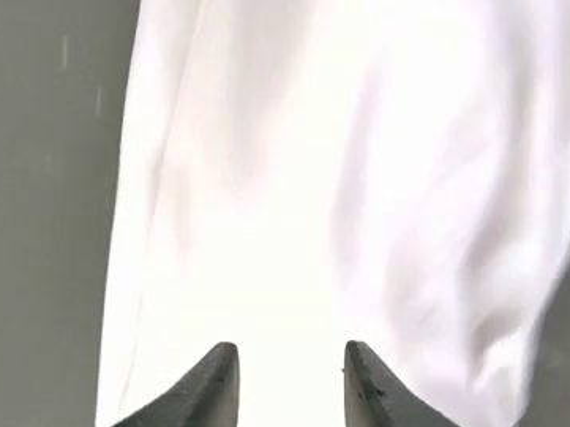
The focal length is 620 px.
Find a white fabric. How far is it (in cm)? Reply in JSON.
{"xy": [375, 68], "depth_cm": 18.6}
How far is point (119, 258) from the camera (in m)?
0.231
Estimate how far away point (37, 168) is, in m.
0.235
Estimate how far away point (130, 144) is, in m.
0.218
